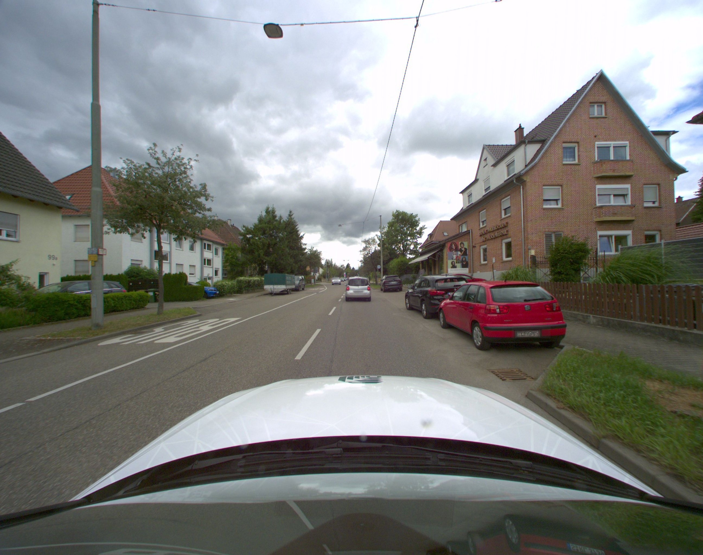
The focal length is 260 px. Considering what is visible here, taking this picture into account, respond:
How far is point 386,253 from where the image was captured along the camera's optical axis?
140 feet

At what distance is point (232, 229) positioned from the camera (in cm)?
4832

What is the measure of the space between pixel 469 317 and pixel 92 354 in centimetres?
807

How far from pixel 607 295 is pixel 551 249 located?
12.2 feet

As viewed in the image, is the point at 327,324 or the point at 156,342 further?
the point at 327,324

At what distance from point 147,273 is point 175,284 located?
18.3 feet

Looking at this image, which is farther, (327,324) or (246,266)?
(246,266)

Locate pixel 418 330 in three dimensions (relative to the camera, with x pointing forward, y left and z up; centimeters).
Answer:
(745, -176, -153)

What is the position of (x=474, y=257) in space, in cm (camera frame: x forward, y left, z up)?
(2512, -1130, 177)

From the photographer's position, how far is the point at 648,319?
231 inches

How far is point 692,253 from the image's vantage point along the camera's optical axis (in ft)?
20.9

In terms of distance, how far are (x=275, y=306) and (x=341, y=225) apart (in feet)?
88.7

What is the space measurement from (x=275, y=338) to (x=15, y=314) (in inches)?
377

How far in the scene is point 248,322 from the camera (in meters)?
9.09

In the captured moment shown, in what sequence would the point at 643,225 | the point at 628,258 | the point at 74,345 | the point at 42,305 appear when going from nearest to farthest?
1. the point at 74,345
2. the point at 628,258
3. the point at 42,305
4. the point at 643,225

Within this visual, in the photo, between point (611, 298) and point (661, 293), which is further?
point (611, 298)

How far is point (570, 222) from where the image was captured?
17.4m

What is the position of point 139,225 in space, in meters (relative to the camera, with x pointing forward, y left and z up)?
(11.27, 9.29, 2.15)

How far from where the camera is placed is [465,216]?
2717cm

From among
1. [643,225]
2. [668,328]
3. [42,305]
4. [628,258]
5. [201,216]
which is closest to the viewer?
[668,328]

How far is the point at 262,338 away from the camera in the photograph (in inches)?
260

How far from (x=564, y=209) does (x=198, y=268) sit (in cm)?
3550

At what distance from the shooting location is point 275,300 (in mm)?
18098
